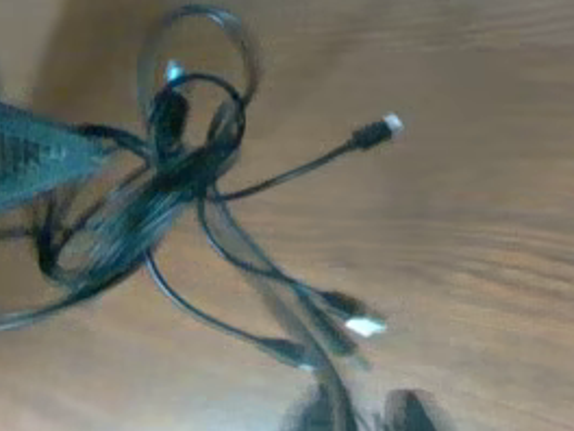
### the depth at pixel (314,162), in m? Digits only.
0.585

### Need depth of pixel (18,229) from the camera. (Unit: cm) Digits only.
93.3

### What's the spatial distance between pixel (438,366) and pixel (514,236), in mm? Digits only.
97

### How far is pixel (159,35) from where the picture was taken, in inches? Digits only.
32.7

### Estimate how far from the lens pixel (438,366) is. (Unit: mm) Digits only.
451

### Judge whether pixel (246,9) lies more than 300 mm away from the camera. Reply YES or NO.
YES

